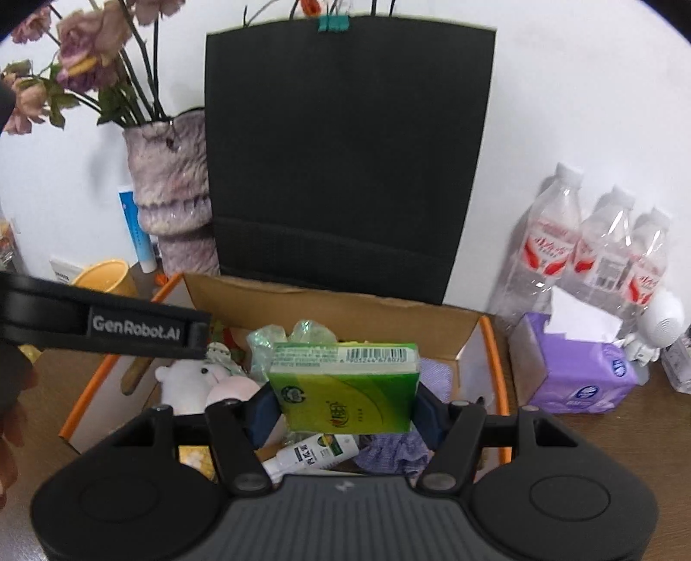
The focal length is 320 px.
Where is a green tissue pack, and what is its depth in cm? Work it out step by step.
Location: (346, 388)
Edges: (273, 388), (416, 389)
Size in the image = √((416 − 273)² + (389 − 388)²) = 143 px
Actual size ≈ 5.7 cm
Depth = focal length × actual size ÷ size in the image = 320 × 5.7 ÷ 143 = 12.8 cm
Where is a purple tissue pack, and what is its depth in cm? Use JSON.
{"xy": [560, 374], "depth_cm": 24.7}
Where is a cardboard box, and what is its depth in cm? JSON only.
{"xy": [457, 338], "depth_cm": 31.4}
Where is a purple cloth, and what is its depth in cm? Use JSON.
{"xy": [404, 454], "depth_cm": 22.7}
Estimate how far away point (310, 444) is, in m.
0.227
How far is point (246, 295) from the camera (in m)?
0.326
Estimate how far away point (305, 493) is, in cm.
5.3
